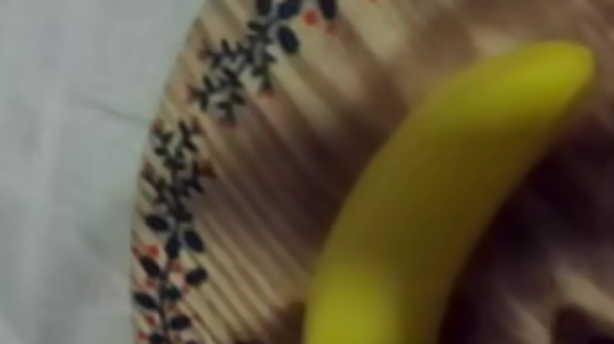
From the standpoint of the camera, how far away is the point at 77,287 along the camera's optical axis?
24.6 cm

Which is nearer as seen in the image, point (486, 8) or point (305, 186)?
point (486, 8)

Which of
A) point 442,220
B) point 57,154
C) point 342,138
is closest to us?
point 442,220

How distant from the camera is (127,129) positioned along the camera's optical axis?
0.228 metres

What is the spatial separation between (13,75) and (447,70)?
16.6 centimetres

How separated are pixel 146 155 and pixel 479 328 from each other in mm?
113

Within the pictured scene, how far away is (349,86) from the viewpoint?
0.188 m

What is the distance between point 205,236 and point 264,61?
0.185 ft

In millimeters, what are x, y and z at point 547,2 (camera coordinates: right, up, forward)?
(61, 44, 165)

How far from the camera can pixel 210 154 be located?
0.676ft

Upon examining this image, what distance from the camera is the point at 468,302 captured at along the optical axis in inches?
7.25

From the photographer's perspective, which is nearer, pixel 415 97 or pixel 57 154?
pixel 415 97

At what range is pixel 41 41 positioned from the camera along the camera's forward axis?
0.239 m

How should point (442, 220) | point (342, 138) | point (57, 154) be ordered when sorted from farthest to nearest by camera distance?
point (57, 154), point (342, 138), point (442, 220)

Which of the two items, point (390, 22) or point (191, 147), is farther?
point (191, 147)

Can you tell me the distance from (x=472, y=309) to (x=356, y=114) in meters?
0.062

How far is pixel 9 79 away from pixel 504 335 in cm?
19.9

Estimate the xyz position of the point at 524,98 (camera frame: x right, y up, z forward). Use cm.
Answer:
(5.4, 1.8, 16.6)

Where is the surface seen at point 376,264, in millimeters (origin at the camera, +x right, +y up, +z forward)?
(17, -23, 167)

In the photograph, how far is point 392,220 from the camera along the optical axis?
16.8cm

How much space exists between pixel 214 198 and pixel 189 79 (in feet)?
0.120

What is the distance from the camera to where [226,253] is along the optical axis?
20.9 cm

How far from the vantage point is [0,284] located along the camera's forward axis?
0.867 ft
